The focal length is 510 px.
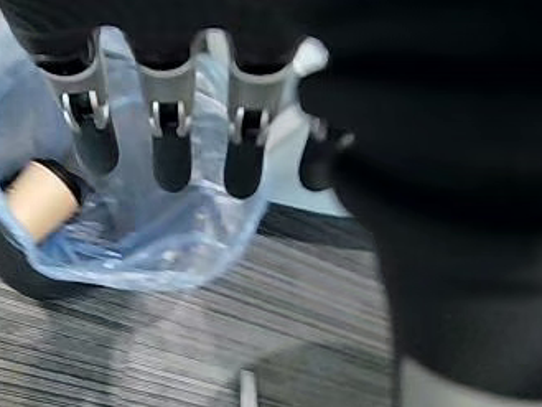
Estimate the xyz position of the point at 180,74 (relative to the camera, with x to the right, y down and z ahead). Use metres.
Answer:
(-0.027, -0.037, 0.157)

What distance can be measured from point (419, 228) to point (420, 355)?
20 mm

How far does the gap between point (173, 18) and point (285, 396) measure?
70.5cm

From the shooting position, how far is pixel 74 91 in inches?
5.77

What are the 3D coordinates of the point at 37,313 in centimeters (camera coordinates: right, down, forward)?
(-27.9, 13.2, 59.5)

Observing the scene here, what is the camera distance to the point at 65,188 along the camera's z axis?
0.49m

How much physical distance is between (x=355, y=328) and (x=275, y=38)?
2.500ft

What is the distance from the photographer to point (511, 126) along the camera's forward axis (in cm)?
5.7

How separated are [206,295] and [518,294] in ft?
2.17

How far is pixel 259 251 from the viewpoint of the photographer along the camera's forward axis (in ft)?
2.49

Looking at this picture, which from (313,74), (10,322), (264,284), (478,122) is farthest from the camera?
(264,284)

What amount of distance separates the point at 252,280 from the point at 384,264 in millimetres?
675

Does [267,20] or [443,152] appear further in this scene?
[267,20]

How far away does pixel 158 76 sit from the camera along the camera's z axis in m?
0.16

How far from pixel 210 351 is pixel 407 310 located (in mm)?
648

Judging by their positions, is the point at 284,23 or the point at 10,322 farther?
the point at 10,322

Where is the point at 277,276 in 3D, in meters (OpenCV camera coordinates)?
(0.010, 0.110, 0.766)

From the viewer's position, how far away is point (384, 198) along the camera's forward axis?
7.4cm

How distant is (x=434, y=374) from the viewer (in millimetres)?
75

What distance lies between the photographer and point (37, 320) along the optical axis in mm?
593

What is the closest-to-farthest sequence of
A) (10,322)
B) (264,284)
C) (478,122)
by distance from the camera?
(478,122) → (10,322) → (264,284)

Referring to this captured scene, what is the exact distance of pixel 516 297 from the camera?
0.07 meters
